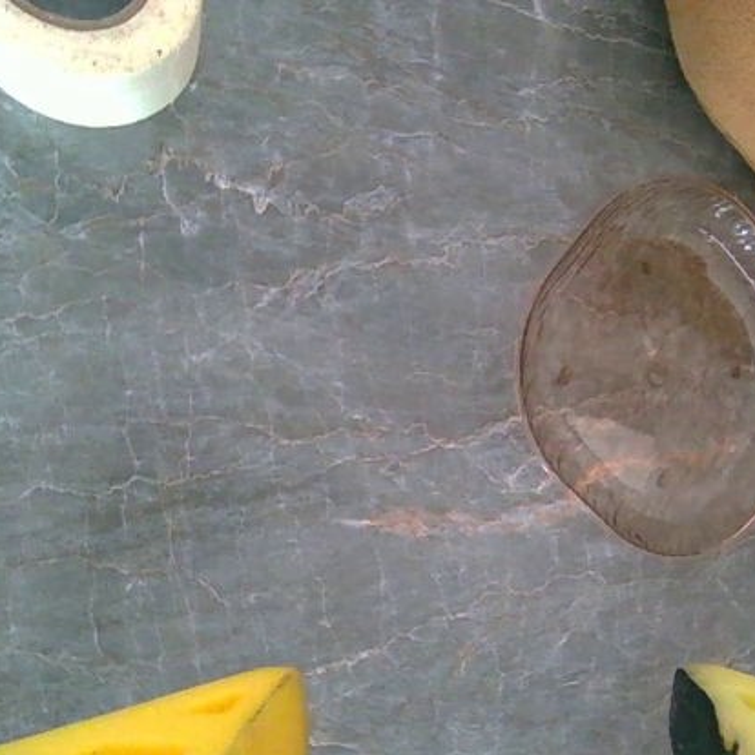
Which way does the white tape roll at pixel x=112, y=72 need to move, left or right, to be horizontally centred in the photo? right
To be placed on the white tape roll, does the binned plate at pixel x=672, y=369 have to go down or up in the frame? up
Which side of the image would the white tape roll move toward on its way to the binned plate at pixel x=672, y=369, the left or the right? right
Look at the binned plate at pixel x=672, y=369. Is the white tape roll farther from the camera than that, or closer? closer
